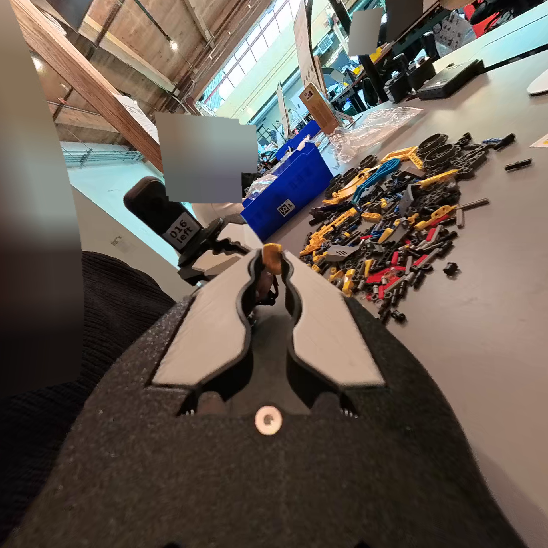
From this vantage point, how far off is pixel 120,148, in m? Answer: Maybe 4.688m.
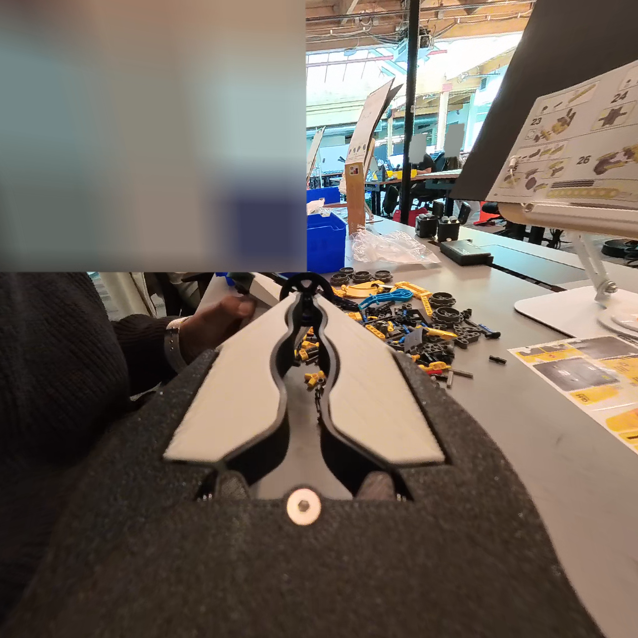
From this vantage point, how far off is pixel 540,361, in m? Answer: Maybe 0.313m.
